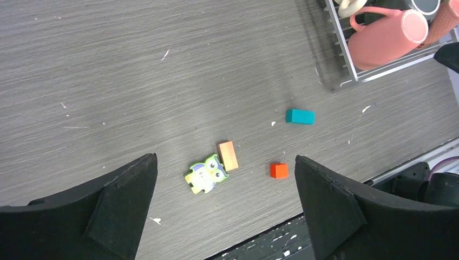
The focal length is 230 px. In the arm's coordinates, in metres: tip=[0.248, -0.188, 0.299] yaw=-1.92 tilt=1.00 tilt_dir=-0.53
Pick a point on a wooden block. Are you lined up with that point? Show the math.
Wooden block: at (225, 147)
Where the gripper would land if lowered straight down: (186, 156)
Gap right in the image ≈ 0.065 m
Gap up in the image ≈ 0.016 m
Image right, in the arm's axes = (cos(yaw), sin(yaw)) = (cos(-1.92), sin(-1.92)) = (-0.342, -0.940)
Image up, in the arm's axes = (-sin(yaw), cos(yaw)) = (0.940, -0.342)
Move = gap right * image right + gap up * image up = 0.065 * (-0.342, -0.940) + 0.016 * (0.940, -0.342) = (-0.007, -0.067) m
Target = tip + move = (0.248, -0.188) + (-0.007, -0.067) = (0.241, -0.255) m
Distance to move = sqrt((-0.007)^2 + (-0.067)^2) = 0.067 m
Lined up (within 0.02 m)? 0.067 >= 0.02, so no
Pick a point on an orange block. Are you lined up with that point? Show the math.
Orange block: at (279, 168)
Where the gripper would land if lowered straight down: (186, 156)
Gap right in the image ≈ 0.171 m
Gap up in the image ≈ -0.022 m
Image right, in the arm's axes = (cos(yaw), sin(yaw)) = (cos(-1.92), sin(-1.92)) = (-0.342, -0.940)
Image up, in the arm's axes = (-sin(yaw), cos(yaw)) = (0.940, -0.342)
Move = gap right * image right + gap up * image up = 0.171 * (-0.342, -0.940) + (-0.022) * (0.940, -0.342) = (-0.079, -0.153) m
Target = tip + move = (0.248, -0.188) + (-0.079, -0.153) = (0.169, -0.341) m
Distance to move = sqrt((-0.079)^2 + (-0.153)^2) = 0.172 m
Lined up (within 0.02 m)? 0.172 >= 0.02, so no
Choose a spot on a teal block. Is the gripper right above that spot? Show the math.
Teal block: at (297, 116)
Where the gripper would land if lowered straight down: (186, 156)
Gap right in the image ≈ 0.208 m
Gap up in the image ≈ 0.077 m
Image right, in the arm's axes = (cos(yaw), sin(yaw)) = (cos(-1.92), sin(-1.92)) = (-0.342, -0.940)
Image up, in the arm's axes = (-sin(yaw), cos(yaw)) = (0.940, -0.342)
Move = gap right * image right + gap up * image up = 0.208 * (-0.342, -0.940) + 0.077 * (0.940, -0.342) = (0.001, -0.222) m
Target = tip + move = (0.248, -0.188) + (0.001, -0.222) = (0.249, -0.410) m
Distance to move = sqrt(0.001^2 + (-0.222)^2) = 0.222 m
Lined up (within 0.02 m)? 0.222 >= 0.02, so no
